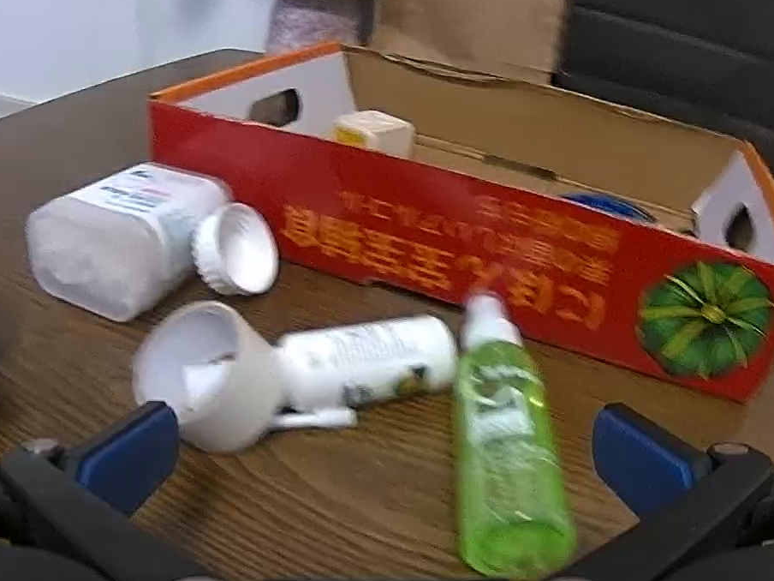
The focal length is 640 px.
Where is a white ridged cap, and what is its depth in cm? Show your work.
Position in the image: (231, 243)
Edge pixels: (235, 203), (235, 295)
Apparent size = 295 - 203 = 92 px
Real size ≈ 4.2 cm
Distance = focal length · real size / apparent size = 640 · 4.2 / 92 = 29.2 cm
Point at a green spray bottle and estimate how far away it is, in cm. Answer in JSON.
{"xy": [516, 530], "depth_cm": 16.1}
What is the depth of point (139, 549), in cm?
6.2
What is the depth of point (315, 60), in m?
0.460
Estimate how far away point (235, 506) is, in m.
0.185
